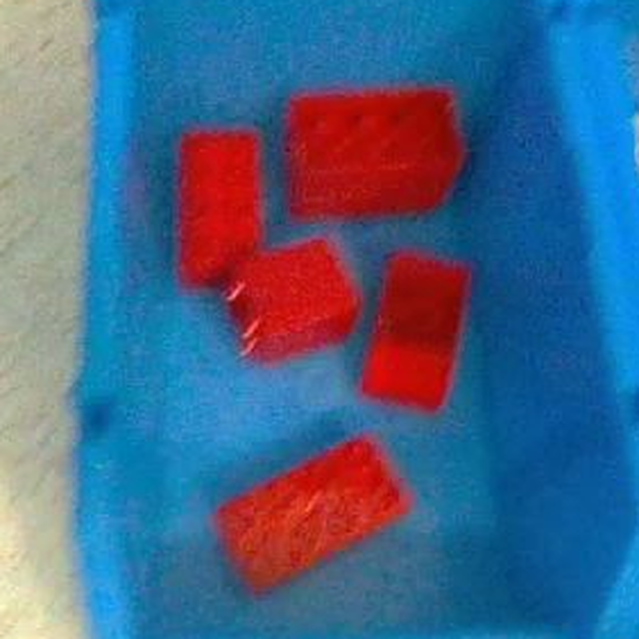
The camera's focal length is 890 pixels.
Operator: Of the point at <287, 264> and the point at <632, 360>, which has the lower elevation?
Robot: the point at <287, 264>
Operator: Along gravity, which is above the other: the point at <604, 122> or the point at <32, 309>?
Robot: the point at <604, 122>
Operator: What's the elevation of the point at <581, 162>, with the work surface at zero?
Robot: around 4.4 inches
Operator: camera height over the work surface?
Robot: around 12.7 inches
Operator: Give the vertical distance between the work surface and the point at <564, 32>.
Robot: around 4.4 inches
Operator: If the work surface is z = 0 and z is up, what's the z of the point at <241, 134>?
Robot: around 1.0 inches
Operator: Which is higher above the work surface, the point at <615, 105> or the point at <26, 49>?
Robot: the point at <615, 105>
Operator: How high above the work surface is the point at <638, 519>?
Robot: around 4.3 inches
